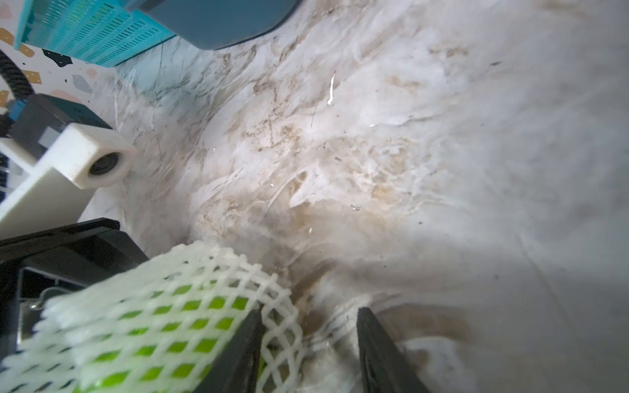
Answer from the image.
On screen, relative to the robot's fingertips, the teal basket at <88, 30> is higher.
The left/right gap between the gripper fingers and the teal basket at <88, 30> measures 10.9 inches to the left.
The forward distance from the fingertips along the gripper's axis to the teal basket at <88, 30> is 10.3 inches.
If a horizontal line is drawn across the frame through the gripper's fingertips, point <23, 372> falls below it.
